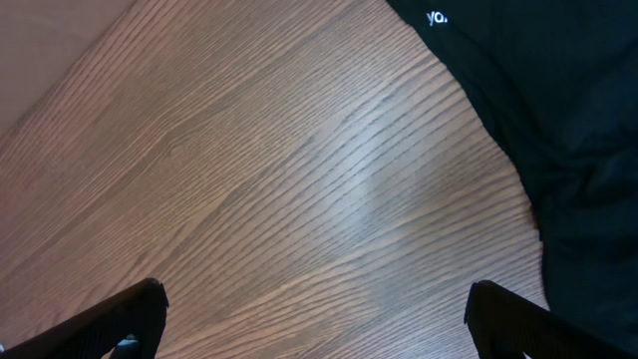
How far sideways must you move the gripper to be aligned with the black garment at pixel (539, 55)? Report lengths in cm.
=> 17.8cm to the right
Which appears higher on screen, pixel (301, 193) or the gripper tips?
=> pixel (301, 193)
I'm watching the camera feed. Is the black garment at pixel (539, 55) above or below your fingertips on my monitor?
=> above
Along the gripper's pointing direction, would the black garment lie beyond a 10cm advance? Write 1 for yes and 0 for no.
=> 1
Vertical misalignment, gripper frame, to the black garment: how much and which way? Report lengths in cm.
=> 5.4cm up
